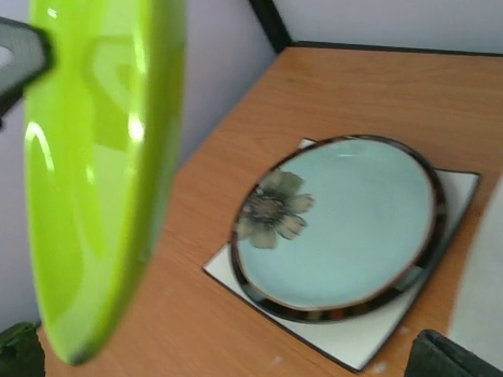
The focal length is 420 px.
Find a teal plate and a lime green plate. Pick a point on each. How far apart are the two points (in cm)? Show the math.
Teal plate: pixel (337, 228), depth ≈ 42.8 cm
Lime green plate: pixel (79, 162), depth ≈ 16.7 cm
Offset across the image ≈ 18.2 cm
Depth offset = 42.8 − 16.7 = 26.1 cm
Straight-line distance = √(offset across the image² + depth offset²) = √(18.2² + 26.1²) = 31.8 cm
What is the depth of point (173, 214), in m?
0.618
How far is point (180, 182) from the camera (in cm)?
66.0
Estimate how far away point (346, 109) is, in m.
0.566
